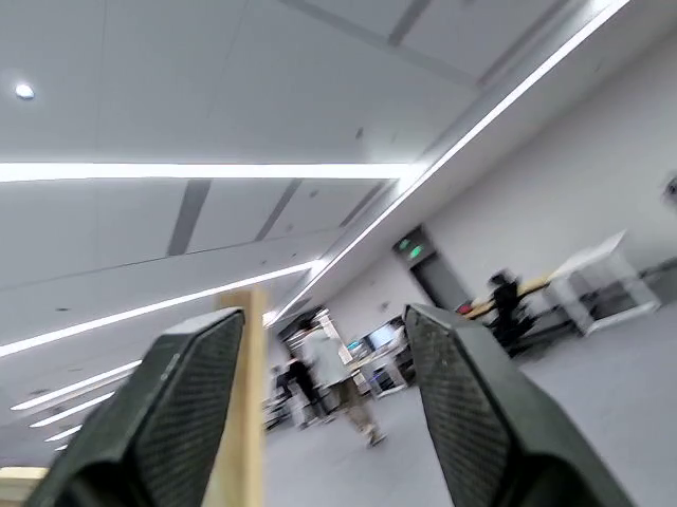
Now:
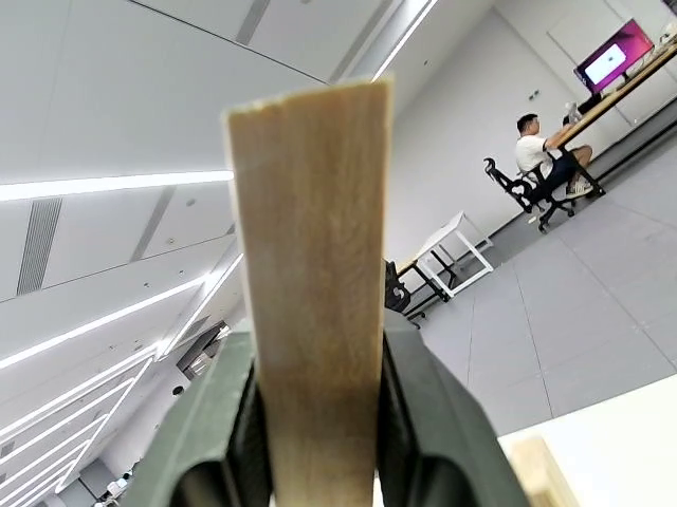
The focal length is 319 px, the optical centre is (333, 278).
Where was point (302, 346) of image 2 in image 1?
moved
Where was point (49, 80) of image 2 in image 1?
[214, 74]
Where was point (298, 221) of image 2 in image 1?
moved
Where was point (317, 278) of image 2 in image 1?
moved
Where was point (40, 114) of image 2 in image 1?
[204, 105]
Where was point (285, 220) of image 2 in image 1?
moved
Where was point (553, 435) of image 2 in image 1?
out of view
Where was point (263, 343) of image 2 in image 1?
moved
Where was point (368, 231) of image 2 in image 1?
moved
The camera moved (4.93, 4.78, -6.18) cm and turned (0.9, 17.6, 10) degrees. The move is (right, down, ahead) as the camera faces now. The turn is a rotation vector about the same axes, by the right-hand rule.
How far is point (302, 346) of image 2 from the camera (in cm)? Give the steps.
In image 1: it moved, so can't triangulate
Depth ≈ 6.1 cm
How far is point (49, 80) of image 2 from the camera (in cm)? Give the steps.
In image 1: (214, 74)
Lens distortion: small
Without the rotation = (214, 74) rotated by (-0.9, -17.6, -10) degrees = (42, 77)
Shift in x = 42 − 49 = -7 px, too small to triangulate
Depth ≈ 145.2 cm
